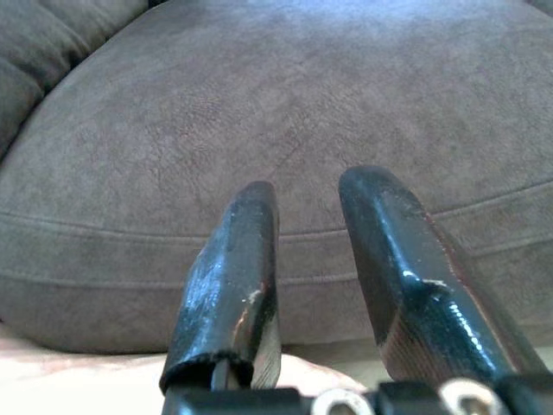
For this image, determine the depth of the spot at pixel column 187, row 229.
Options: 0.335 metres | 0.225 metres
Answer: 0.225 metres
Which object has the greater depth, the spot at pixel column 229, row 194 or the spot at pixel column 43, row 102?
Options: the spot at pixel column 229, row 194 | the spot at pixel column 43, row 102
Answer: the spot at pixel column 43, row 102
Looking at this photo, what's the depth of the spot at pixel column 214, row 88?
Options: 0.170 metres | 0.256 metres
Answer: 0.256 metres
Find the distance between the spot at pixel column 6, row 277 and the camera.
Options: 0.232 metres | 1.004 metres | 0.482 metres
Answer: 0.232 metres
